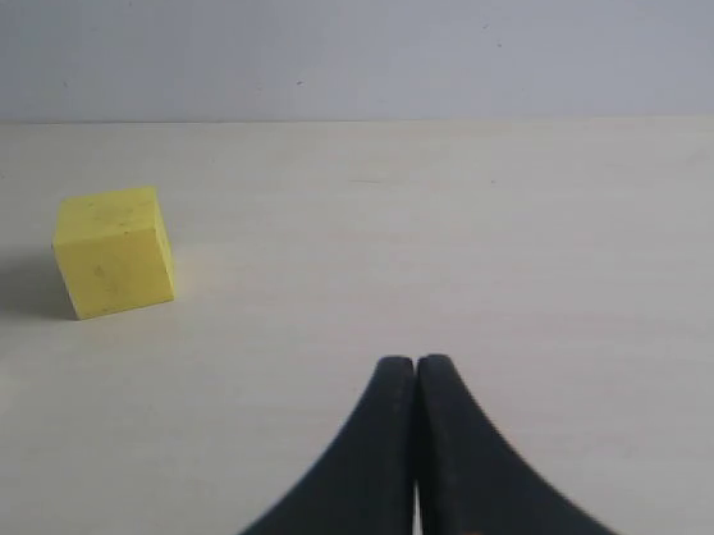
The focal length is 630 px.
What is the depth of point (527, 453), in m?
0.325
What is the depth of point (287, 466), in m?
0.322
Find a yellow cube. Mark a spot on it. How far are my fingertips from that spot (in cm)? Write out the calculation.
Where the fingertips would meet: at (415, 404), depth ≈ 12.0 cm
Yellow cube: at (111, 248), depth ≈ 39.9 cm
Ahead = object depth - fingertip depth = 39.9 - 12.0 = 27.9 cm
Right of the fingertips ≈ -18.7 cm
Down from the fingertips ≈ -2.0 cm
Total distance = sqrt(ahead^2 + right^2 + down^2) = sqrt(27.9^2 + (-18.7)^2 + (-2.0)^2) = 33.6 cm
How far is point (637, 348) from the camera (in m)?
0.388
